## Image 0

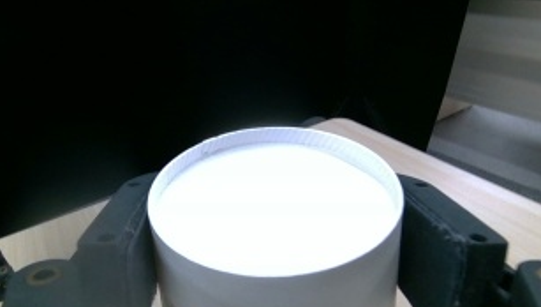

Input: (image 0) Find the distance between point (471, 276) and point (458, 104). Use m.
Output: 2.20 m
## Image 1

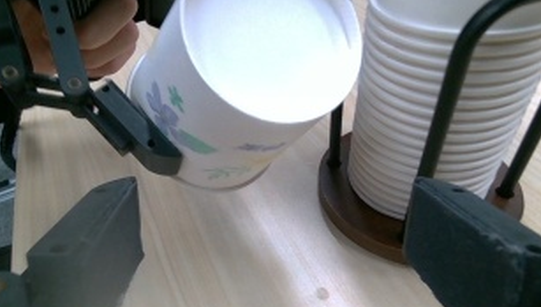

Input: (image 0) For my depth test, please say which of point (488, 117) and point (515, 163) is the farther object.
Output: Point (488, 117)
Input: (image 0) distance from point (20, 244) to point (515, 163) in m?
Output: 1.80 m
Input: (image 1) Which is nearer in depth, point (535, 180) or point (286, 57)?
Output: Point (286, 57)
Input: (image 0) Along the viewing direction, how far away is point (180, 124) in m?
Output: 1.12 m
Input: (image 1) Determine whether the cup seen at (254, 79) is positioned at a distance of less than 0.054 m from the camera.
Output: No
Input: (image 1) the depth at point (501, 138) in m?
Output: 0.17 m
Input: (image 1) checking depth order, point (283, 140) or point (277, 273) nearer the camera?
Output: Point (283, 140)
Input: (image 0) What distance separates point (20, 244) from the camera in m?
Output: 0.39 m
